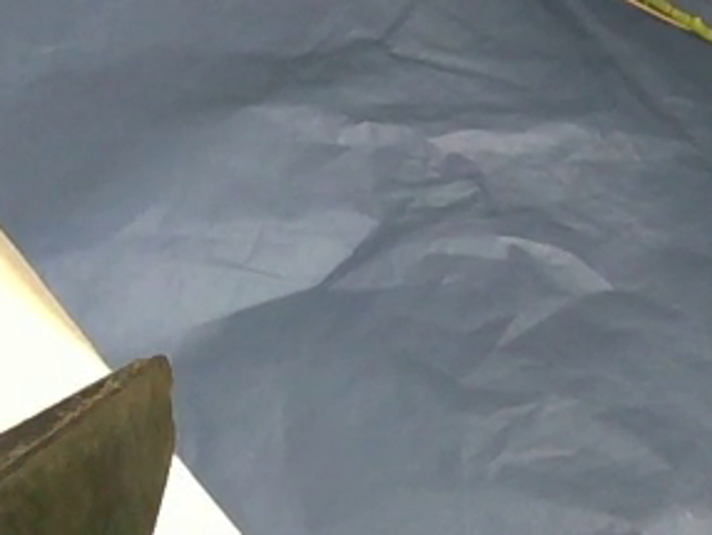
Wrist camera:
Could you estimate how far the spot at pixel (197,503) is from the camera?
It's about 36.5cm away.
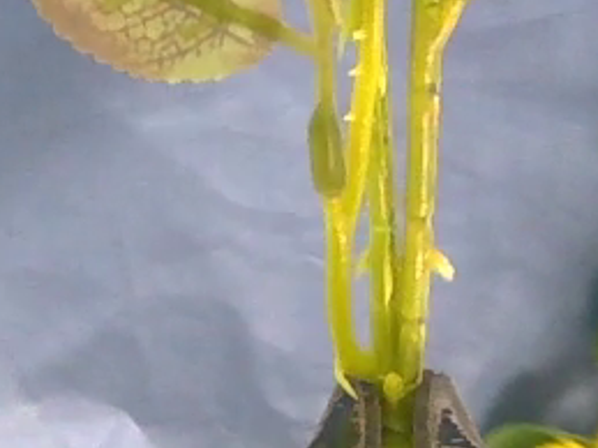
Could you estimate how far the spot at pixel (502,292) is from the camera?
It's about 24.9cm away.
